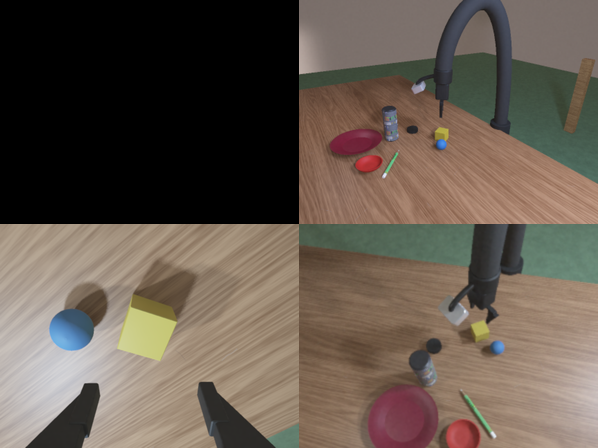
Can you tell me whether the block seen at [147, 328] or point [16, 397] is closer to the camera?
Answer: The closer one is the block seen at [147, 328].
The ball seen at [71, 329] closer than point [255, 376]?
Answer: Yes.
How far back from the lens is point [129, 345] (mm)?
Answer: Depth: 185 millimetres.
What's farther from the viewpoint: point [15, 431] or point [88, 291]?
Answer: Farther: point [15, 431]
